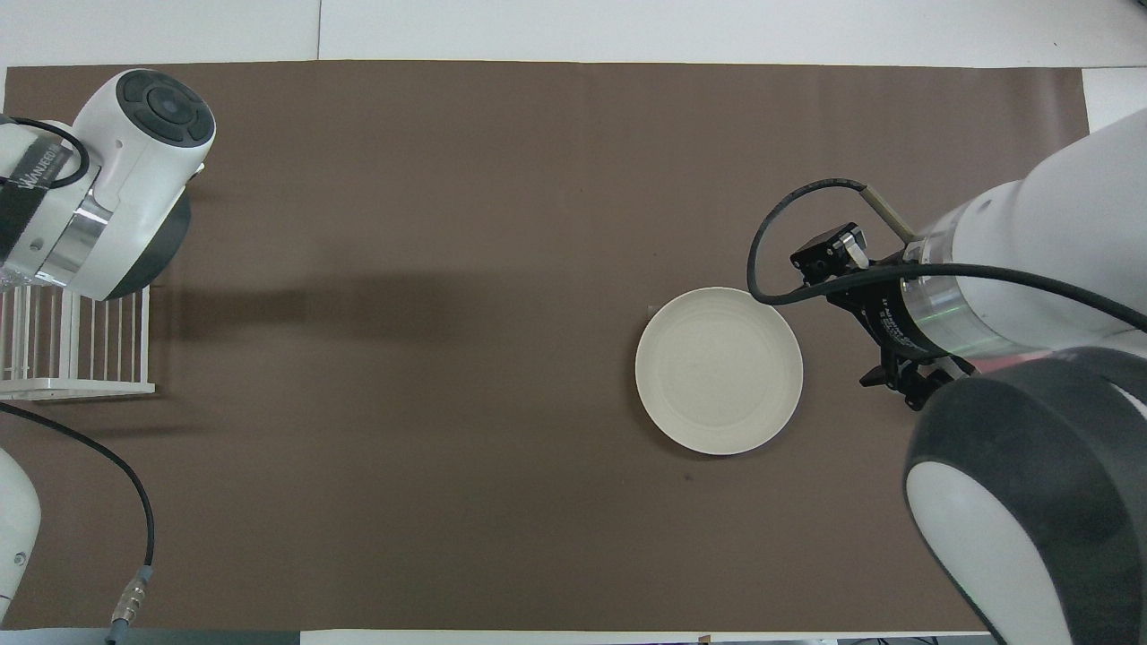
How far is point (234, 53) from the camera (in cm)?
91.1
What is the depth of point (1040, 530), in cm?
20.1
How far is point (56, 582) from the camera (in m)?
0.81
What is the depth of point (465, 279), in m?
0.87
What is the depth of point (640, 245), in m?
0.87
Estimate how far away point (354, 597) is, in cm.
81.4
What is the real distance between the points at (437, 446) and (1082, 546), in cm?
74.1
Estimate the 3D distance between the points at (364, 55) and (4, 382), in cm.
60.1
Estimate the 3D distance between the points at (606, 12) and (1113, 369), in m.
0.86
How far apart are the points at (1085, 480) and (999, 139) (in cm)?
88.4
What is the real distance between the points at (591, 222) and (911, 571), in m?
0.64
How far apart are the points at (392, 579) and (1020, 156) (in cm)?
105.9
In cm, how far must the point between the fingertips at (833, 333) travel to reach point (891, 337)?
13.7
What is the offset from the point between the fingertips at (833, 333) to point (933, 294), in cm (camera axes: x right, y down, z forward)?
-3.1, -2.4, -19.7
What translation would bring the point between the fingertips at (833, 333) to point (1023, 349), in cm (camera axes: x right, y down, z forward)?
0.8, 0.4, -21.0
